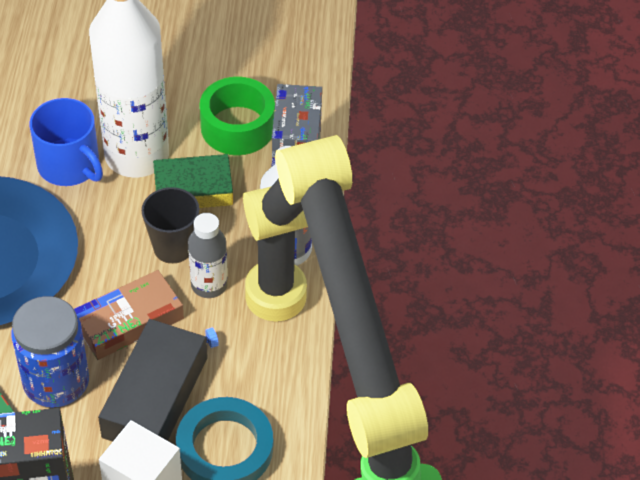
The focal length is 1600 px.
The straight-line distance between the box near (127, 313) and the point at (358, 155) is 121 cm.
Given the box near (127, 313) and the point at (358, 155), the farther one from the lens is the point at (358, 155).
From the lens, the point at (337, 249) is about 161 cm away.
